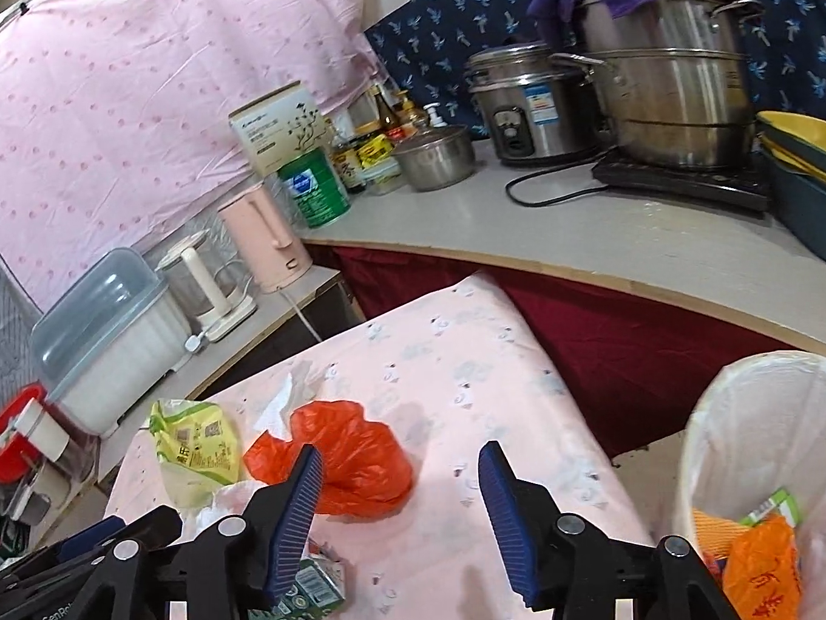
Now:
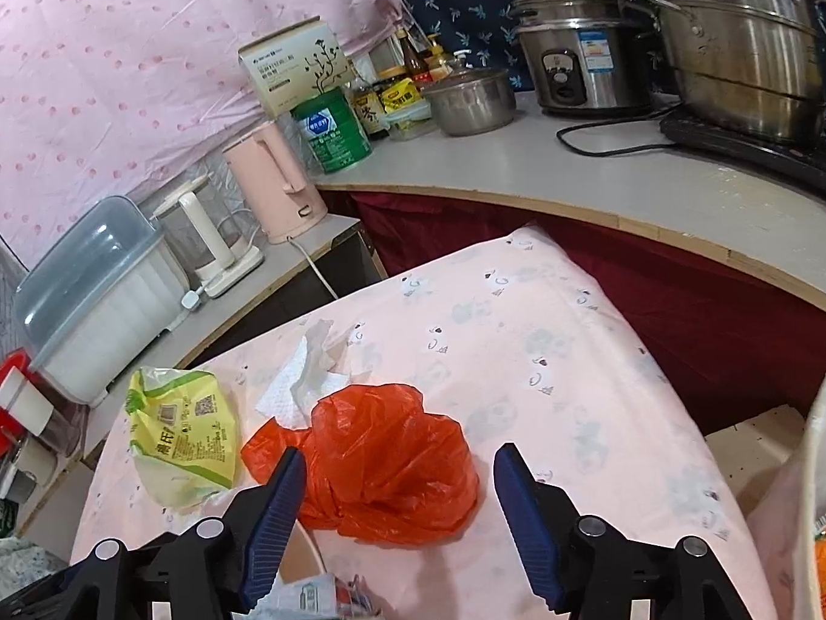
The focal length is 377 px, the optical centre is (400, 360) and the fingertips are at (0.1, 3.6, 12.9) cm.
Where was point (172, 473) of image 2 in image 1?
[188, 478]
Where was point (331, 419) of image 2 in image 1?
[302, 421]
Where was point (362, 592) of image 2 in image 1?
[327, 548]
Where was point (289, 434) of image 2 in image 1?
[278, 442]
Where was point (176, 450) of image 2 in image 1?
[191, 461]
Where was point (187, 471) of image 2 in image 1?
[201, 475]
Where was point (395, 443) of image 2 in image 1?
[341, 438]
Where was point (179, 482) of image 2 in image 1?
[194, 486]
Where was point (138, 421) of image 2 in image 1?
[161, 438]
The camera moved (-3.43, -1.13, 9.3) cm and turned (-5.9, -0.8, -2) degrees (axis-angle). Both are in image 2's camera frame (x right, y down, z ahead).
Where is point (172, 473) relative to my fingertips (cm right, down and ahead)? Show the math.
Match in image 1: (188, 478)
Lens distortion: large, but it mostly cancels out here
Corrected for the turn = (188, 478) rotated by (5.9, 0.8, 2) degrees = (197, 429)
Shift in y = 429 - 473 = -44 px
Pixels from centre = 429 - 360 = 69 px
Depth = (focal length × move down - pixels from centre × move ahead) / shift = (377 × (-1.13) - 69 × 9.3) / (-44) = (-426.01 - 641.7) / (-44) = -1067.71 / (-44) = 24.3 cm
Right of the camera ≈ -17.6 cm
Down from the camera ≈ 8.7 cm
From the fingertips = (right, down, depth) - fingertips = (-17.6, 8.7, 24.3) - (0.1, 3.6, 12.9) = (-17.7, 5.1, 11.4) cm
Between the fingers? no
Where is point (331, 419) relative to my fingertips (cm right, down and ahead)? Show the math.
Match in image 1: (302, 421)
Lens distortion: small
Corrected for the turn = (302, 421) rotated by (5.9, 0.8, 2) degrees = (307, 378)
Shift in y = 378 - 419 = -41 px
Pixels from centre = 378 - 360 = 18 px
Depth = (focal length × move down - pixels from centre × move ahead) / shift = (377 × (-1.13) - 18 × 9.3) / (-41) = (-426.01 - 167.4) / (-41) = -593.41 / (-41) = 14.5 cm
Right of the camera = (x - centre x) × depth / focal length = (331 - 400) × 14.5 / 377 = -2.7 cm
Down from the camera = (y - centre y) × depth / focal length = (419 - 360) × 14.5 / 377 = 2.3 cm
From the fingertips = (right, down, depth) - fingertips = (-2.7, 2.3, 14.5) - (0.1, 3.6, 12.9) = (-2.8, -1.3, 1.6) cm
Between the fingers? no
